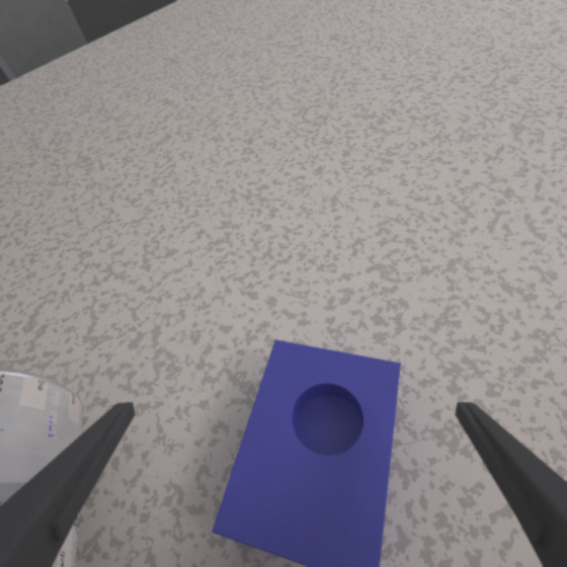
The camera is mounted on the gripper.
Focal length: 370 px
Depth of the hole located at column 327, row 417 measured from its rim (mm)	12mm
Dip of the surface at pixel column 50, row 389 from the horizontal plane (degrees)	74°
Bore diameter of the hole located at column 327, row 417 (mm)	26mm
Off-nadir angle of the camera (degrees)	39°
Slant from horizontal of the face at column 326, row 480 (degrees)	0°
